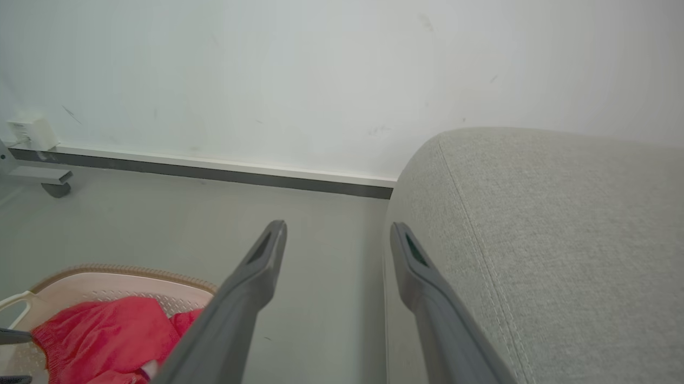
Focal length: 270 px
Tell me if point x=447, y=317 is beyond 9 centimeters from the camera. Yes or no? no
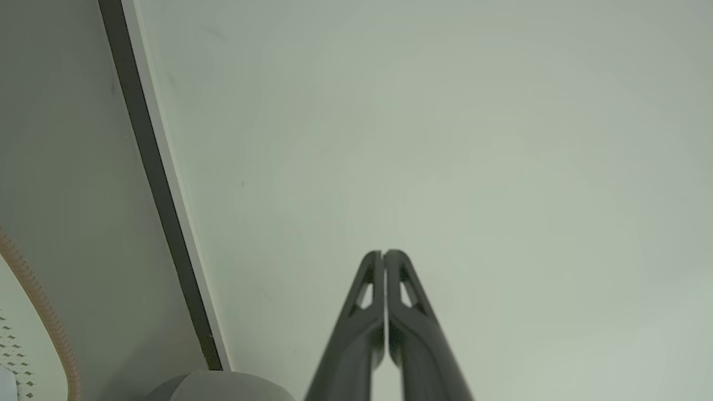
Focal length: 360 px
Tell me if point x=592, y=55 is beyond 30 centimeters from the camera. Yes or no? yes
